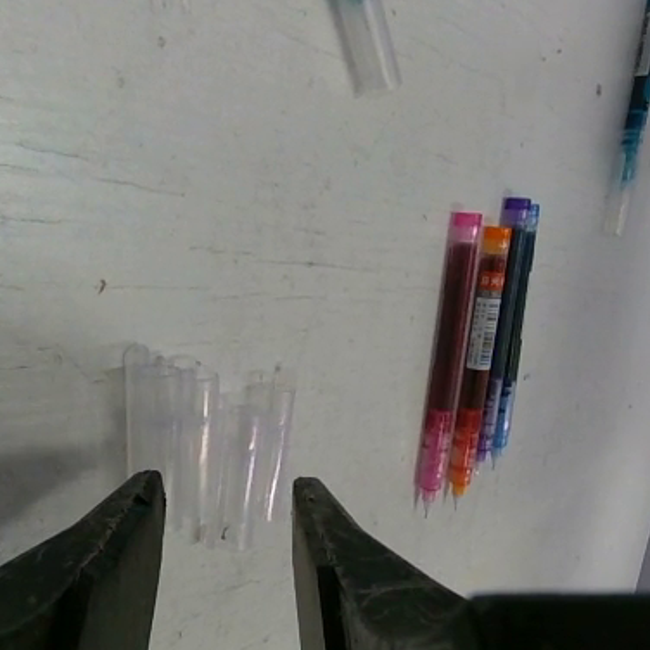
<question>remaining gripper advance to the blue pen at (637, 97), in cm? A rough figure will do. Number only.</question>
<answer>27</answer>
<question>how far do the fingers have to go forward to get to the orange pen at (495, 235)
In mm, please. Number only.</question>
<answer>145</answer>
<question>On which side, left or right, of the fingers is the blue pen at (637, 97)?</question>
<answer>right</answer>
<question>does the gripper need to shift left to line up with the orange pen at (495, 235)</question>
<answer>no</answer>
